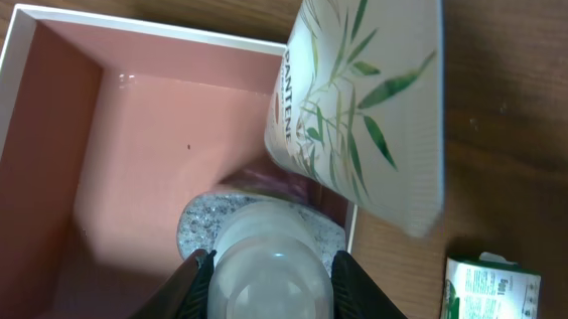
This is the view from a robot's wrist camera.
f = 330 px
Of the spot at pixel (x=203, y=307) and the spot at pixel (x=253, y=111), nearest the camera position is the spot at pixel (x=203, y=307).
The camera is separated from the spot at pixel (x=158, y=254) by 24.2 centimeters.
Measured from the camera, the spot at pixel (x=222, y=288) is 7.7 centimeters away.
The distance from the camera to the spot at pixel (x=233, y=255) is 8.2 centimeters.
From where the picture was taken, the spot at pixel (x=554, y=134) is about 26.8 centimeters away.
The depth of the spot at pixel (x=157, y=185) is 24.6 centimeters.
